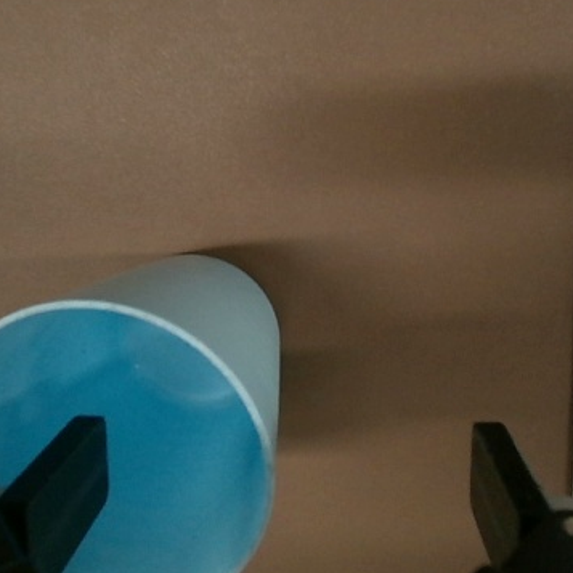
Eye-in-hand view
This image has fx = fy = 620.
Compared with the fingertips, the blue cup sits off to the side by 4.6 cm to the left.
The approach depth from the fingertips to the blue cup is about 5.0 cm.
